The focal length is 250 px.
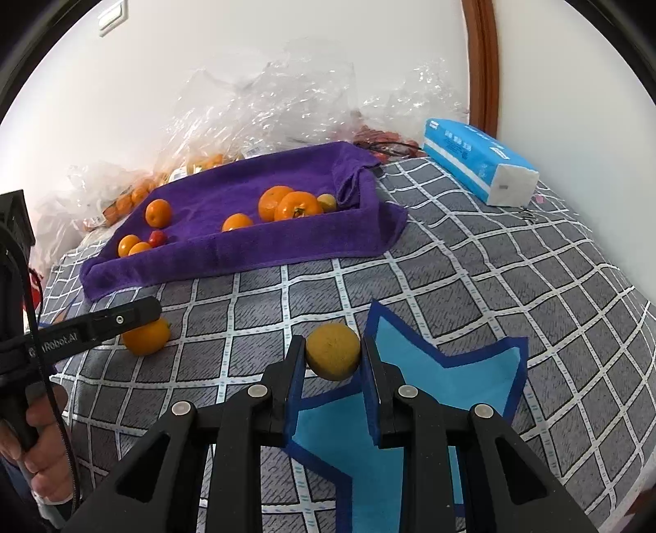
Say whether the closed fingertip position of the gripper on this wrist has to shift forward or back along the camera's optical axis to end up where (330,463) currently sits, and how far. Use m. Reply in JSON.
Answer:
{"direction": "back", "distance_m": 0.034}

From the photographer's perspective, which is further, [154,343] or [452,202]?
[452,202]

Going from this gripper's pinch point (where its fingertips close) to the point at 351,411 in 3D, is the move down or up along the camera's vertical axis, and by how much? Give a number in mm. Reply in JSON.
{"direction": "down", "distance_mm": 30}

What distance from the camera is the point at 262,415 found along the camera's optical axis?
70mm

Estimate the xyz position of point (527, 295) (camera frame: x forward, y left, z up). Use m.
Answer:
(0.147, -0.144, -0.012)

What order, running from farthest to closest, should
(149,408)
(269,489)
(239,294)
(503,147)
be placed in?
(503,147), (239,294), (149,408), (269,489)

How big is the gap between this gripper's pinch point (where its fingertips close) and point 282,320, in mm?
53

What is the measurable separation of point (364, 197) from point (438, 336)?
13.5cm

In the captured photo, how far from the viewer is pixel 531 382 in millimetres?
102

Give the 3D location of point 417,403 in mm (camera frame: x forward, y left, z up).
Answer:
(70, -27, -39)

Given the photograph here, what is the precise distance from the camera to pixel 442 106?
0.349 metres

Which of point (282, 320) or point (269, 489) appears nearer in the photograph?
point (269, 489)

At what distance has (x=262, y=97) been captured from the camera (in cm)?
32.1

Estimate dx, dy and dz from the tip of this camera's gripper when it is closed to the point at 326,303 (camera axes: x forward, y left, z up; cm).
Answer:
(4.4, 0.5, 2.0)

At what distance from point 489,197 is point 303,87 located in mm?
286

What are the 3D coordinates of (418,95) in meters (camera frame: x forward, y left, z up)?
(0.347, -0.154, 0.330)

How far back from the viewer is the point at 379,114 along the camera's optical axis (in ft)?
1.245

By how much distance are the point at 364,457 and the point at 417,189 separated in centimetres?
27.1

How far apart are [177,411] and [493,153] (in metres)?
0.317

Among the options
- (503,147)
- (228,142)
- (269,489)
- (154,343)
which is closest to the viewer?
(269,489)

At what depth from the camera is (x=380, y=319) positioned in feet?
0.514

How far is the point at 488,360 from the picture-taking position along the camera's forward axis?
0.395ft

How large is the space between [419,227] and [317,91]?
251 millimetres

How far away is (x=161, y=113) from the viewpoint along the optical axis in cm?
35.9

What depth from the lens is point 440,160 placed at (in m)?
0.292

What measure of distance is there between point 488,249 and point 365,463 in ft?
0.593

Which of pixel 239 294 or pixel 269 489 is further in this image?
pixel 239 294
